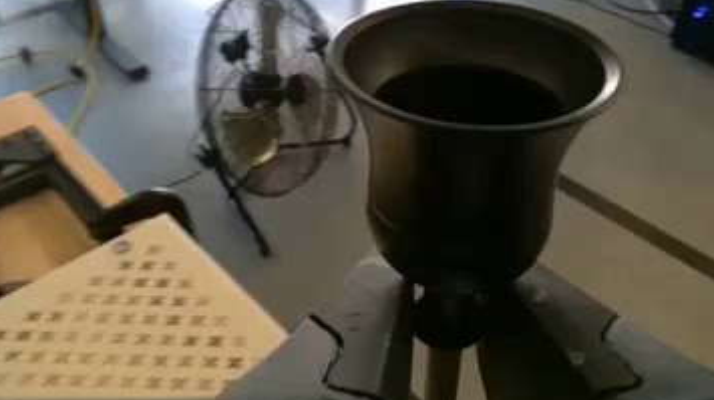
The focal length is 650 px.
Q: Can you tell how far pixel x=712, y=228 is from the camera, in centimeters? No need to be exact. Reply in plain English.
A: The range from the camera to pixel x=712, y=228 is 174cm.
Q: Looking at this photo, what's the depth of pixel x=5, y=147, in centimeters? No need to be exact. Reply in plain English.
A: The depth of pixel x=5, y=147 is 64cm.
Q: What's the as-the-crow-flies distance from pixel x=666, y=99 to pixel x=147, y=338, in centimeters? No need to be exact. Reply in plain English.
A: Between pixel x=666, y=99 and pixel x=147, y=338, the distance is 229cm.
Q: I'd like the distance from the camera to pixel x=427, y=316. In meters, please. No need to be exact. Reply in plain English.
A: Pixel x=427, y=316 appears at a camera distance of 0.09m.
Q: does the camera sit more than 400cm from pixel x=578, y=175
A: no
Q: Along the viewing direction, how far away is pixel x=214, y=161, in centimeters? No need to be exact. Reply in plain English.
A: Looking through the camera, pixel x=214, y=161 is about 170cm away.
